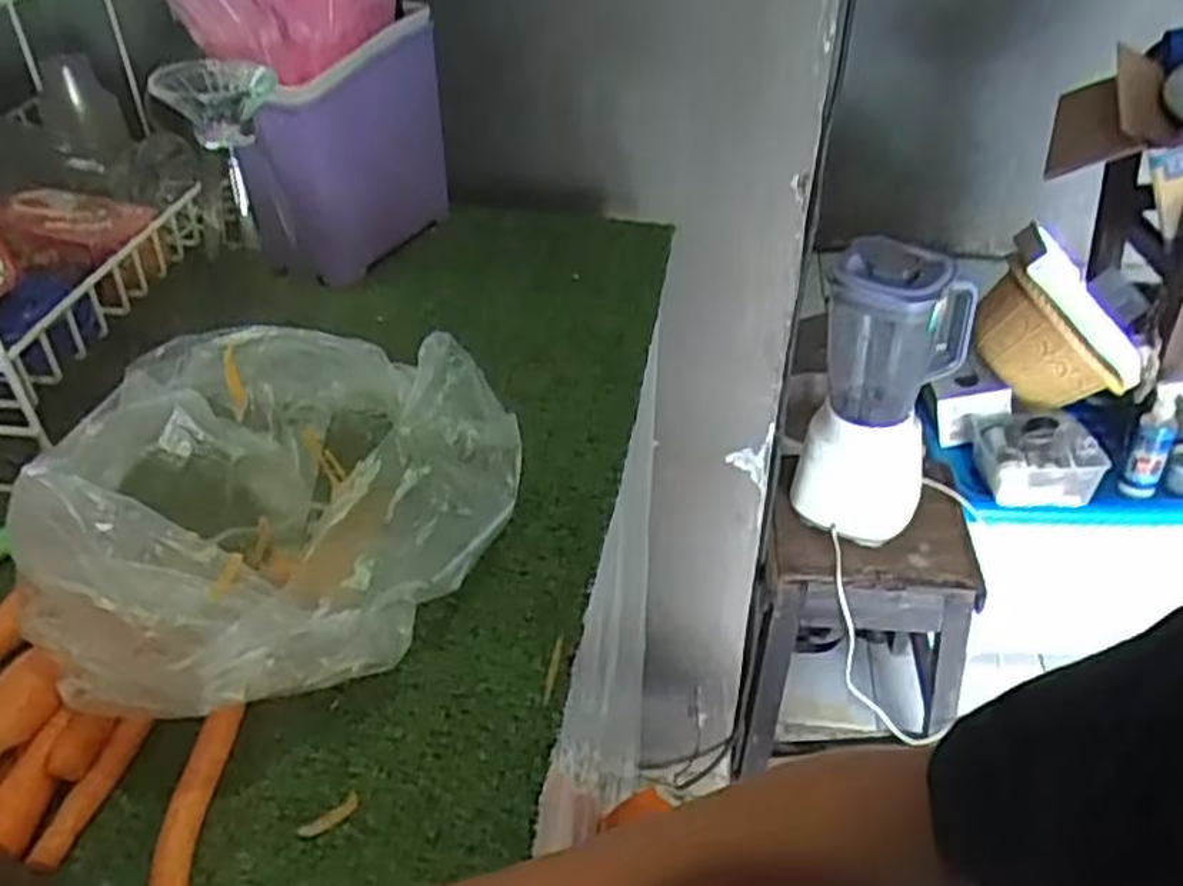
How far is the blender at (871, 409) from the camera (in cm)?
118.3
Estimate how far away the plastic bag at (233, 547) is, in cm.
44.4
